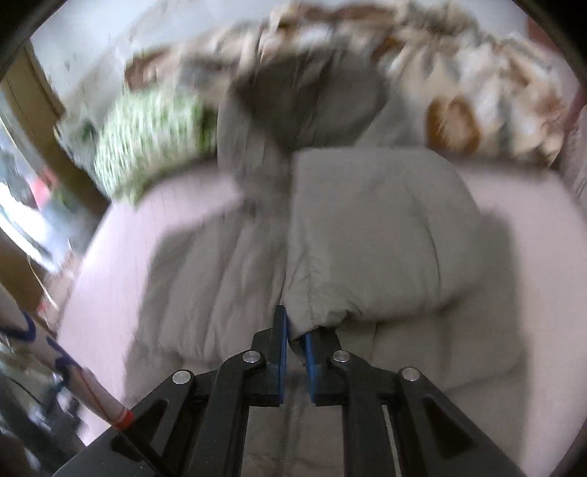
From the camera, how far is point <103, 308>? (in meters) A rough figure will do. 0.36
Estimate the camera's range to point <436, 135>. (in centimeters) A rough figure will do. 30
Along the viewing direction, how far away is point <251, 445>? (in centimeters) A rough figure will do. 16
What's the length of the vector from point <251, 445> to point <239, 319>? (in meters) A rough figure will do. 0.13
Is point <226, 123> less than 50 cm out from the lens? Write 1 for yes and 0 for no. 1
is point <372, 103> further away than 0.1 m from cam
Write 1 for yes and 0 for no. 1
